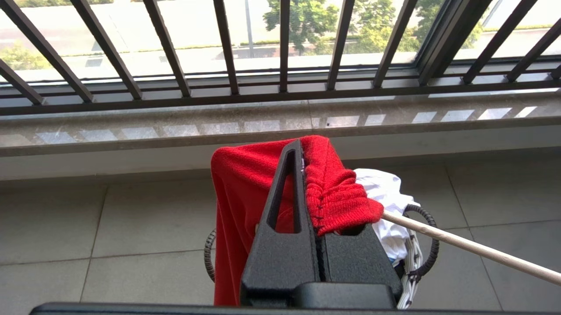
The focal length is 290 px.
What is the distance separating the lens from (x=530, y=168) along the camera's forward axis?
1.033 metres

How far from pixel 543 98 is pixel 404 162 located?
429 mm

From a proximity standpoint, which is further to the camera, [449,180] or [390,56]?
[449,180]

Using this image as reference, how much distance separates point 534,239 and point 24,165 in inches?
62.98

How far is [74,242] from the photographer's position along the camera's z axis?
893mm

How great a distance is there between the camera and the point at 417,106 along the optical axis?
82.2cm

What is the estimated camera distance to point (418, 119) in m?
0.797

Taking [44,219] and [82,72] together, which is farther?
[44,219]

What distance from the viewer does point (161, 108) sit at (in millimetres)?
808

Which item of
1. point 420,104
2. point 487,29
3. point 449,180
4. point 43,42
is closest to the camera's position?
point 43,42

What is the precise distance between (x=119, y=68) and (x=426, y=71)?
0.765 meters

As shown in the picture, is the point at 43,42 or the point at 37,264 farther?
the point at 37,264

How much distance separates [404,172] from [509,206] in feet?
1.177

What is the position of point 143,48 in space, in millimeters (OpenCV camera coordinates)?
(-342, -280, 705)

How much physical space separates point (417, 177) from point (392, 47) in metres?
0.531

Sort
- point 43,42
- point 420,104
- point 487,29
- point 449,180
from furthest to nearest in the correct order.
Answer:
point 449,180 > point 420,104 > point 487,29 > point 43,42

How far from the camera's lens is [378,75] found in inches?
29.33

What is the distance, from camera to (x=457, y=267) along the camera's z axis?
86.2 centimetres

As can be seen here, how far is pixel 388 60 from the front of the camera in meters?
0.699

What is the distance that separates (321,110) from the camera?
2.662 ft

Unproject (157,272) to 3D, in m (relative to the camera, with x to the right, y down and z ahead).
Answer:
(-0.371, 0.337, 0.852)

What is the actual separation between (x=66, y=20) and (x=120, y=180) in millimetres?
519

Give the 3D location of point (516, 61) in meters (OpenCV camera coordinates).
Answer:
(0.679, -0.288, 0.816)
